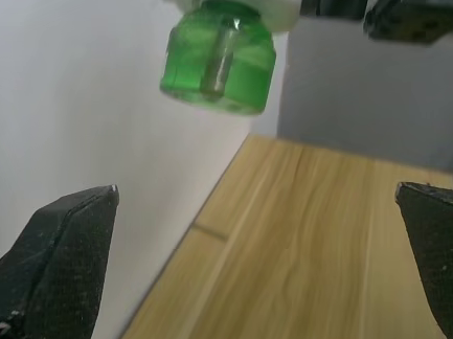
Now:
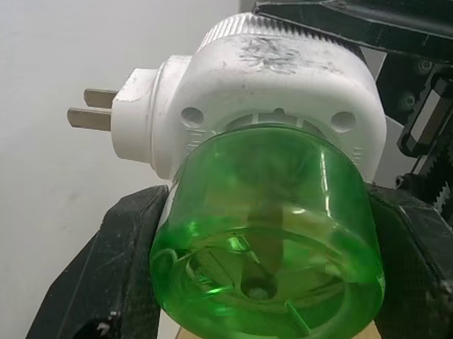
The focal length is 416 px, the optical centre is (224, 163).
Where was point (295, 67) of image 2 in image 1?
moved
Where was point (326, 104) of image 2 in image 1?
moved
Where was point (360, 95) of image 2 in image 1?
moved
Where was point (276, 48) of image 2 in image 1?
moved
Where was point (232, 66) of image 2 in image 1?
moved
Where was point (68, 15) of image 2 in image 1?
out of view
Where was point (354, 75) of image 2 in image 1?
moved
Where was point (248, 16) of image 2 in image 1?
out of view
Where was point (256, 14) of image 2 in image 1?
out of view
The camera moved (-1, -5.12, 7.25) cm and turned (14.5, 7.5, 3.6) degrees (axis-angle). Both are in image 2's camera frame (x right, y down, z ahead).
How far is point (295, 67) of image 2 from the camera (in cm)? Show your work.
In image 1: it moved, so can't triangulate
Depth by eye ~ 8.4 cm
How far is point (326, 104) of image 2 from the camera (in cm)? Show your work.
In image 1: it moved, so can't triangulate
Depth by eye ~ 8.4 cm
